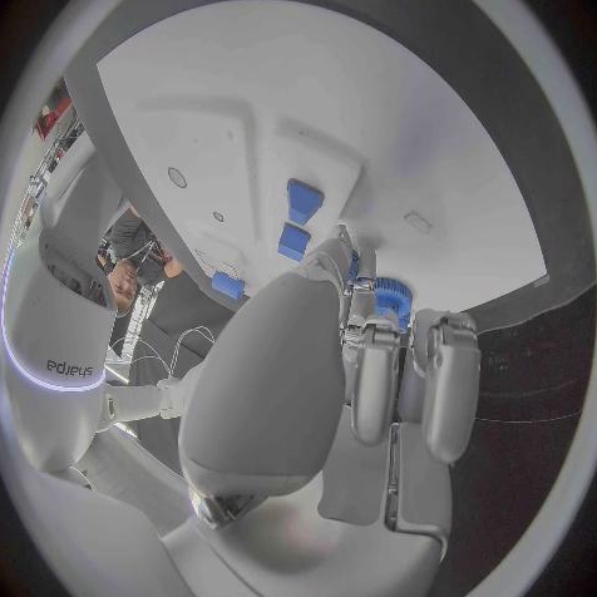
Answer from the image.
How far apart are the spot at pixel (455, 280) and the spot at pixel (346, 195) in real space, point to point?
Roughly 0.12 m
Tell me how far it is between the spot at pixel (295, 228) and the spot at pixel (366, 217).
Roughly 0.06 m
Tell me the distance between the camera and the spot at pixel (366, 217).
Roughly 0.11 m
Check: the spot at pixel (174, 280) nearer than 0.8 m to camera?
No
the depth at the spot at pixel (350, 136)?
Roughly 0.07 m
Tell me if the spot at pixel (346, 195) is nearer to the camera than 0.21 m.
Yes
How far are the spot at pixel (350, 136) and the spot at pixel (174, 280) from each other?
Roughly 1.70 m
